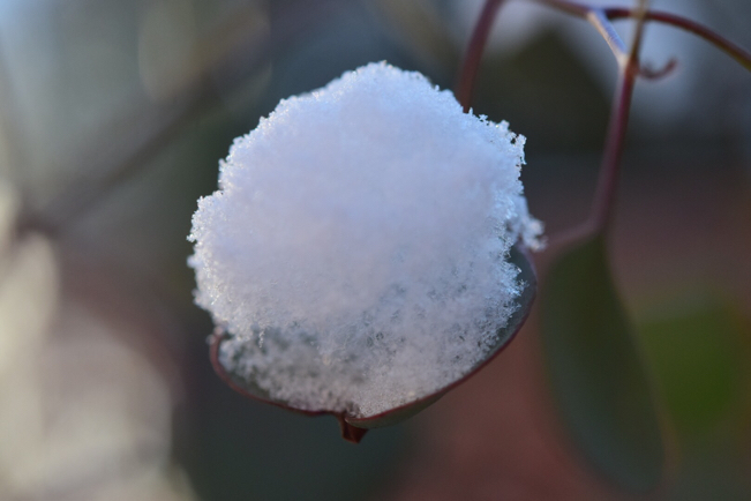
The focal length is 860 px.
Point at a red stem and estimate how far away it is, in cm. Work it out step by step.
Location: (614, 150)
Edge pixels: (595, 231), (632, 60)
Apparent size = √((632 − 595)² + (231 − 60)²) = 175 px
True size ≈ 2.2 cm
Depth = focal length × true size / apparent size = 860 × 2.2 / 175 = 10.8 cm
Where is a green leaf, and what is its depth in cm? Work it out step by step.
Location: (600, 369)
Edge pixels: (568, 252), (635, 490)
Apparent size = √((635 − 568)² + (490 − 252)²) = 247 px
True size ≈ 3.2 cm
Depth = focal length × true size / apparent size = 860 × 3.2 / 247 = 11.1 cm
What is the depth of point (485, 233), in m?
0.072
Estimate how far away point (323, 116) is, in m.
0.074
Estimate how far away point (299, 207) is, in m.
0.071
